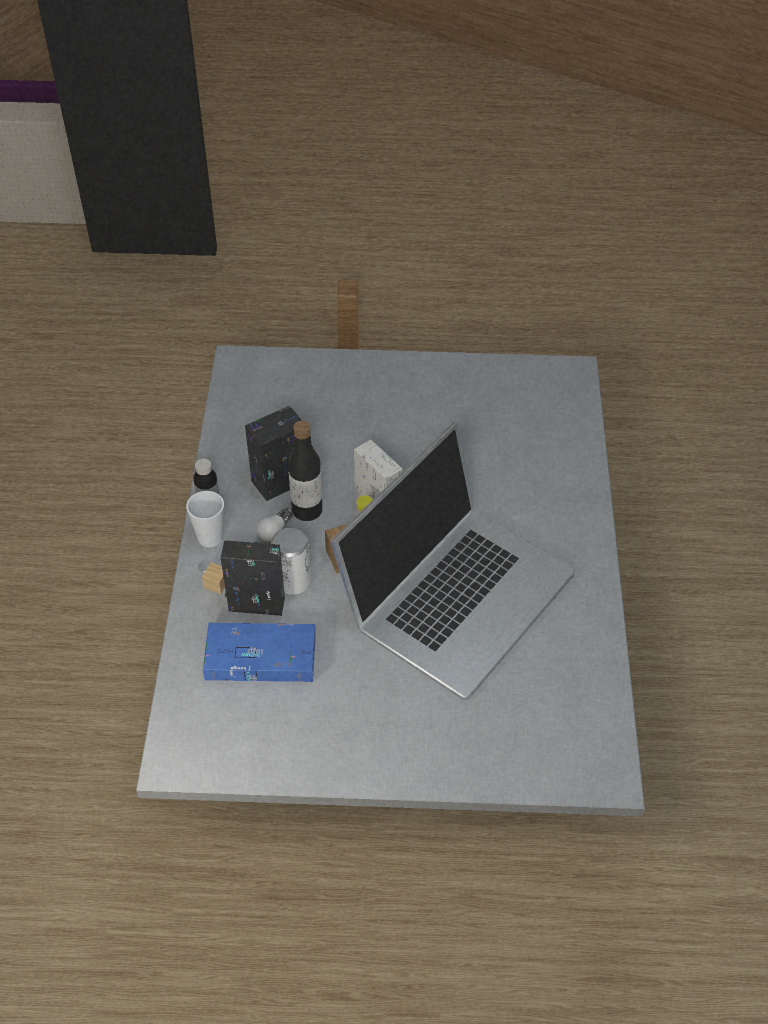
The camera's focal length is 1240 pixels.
Camera distance of the block at (213, 578), in m? Digits only.
2.24
Let me know the depth of the box at (271, 451). Give it in m. Digits only.
2.31
The box at (271, 451) from the bulb at (273, 524), distance, in m? Digits only.
0.14
